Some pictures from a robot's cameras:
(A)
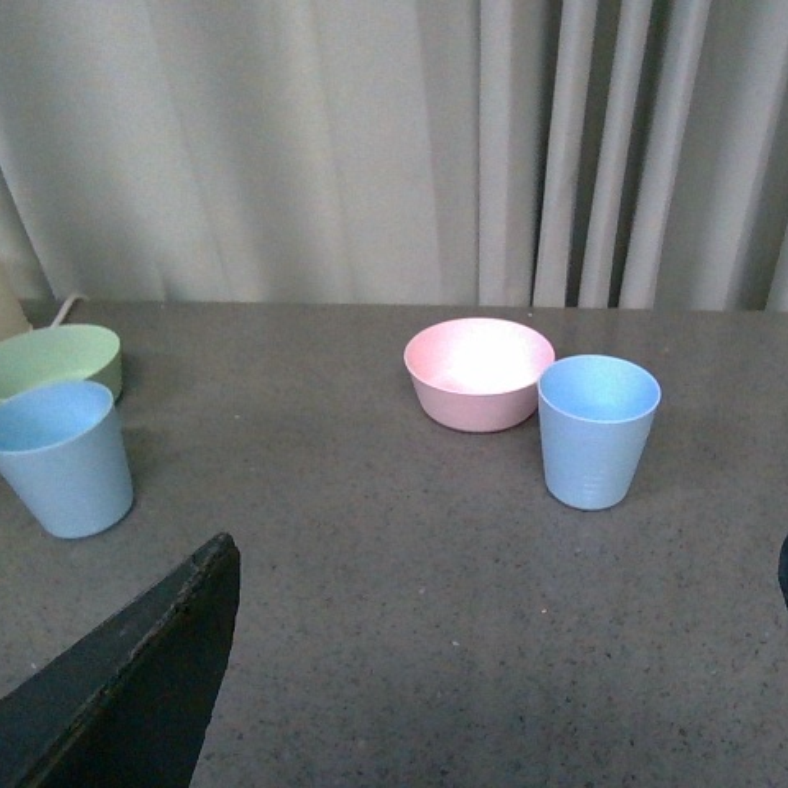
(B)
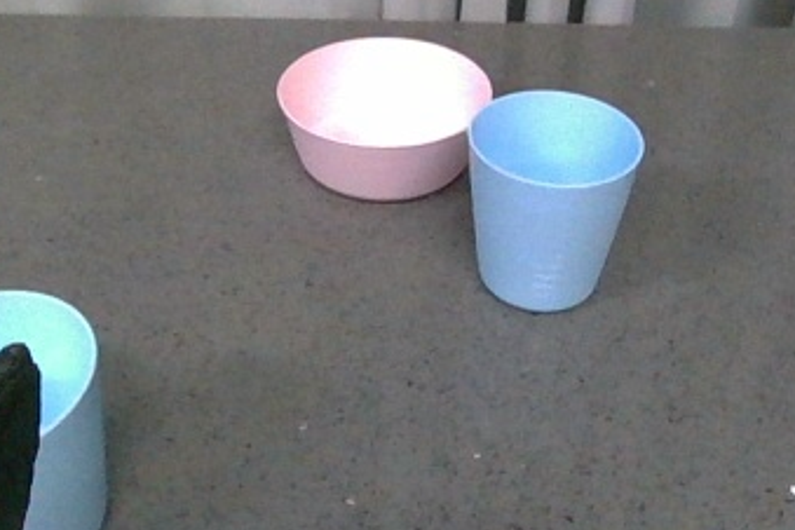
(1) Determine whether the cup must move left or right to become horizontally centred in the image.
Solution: left
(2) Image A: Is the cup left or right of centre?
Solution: right
